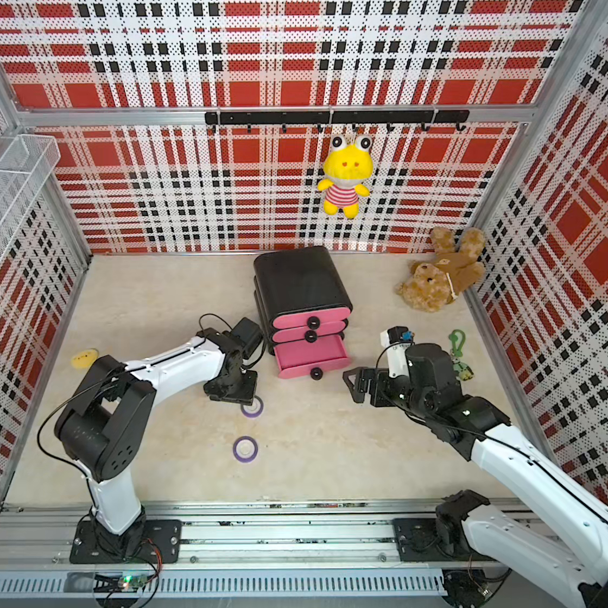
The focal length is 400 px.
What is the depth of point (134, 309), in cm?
112.4
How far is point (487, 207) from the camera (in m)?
1.104
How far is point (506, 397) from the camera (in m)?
0.946
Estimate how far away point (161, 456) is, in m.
0.855
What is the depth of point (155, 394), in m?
0.496
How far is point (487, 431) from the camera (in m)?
0.545
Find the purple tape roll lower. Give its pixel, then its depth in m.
(245, 448), 0.866 m
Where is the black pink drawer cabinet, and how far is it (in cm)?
(304, 300), 92.4 cm
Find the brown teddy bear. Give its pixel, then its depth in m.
(429, 285), 1.045 m
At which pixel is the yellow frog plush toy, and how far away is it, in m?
(347, 169), 0.936 m
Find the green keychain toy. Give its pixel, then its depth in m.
(458, 335), 1.049 m
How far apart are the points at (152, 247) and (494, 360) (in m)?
1.036
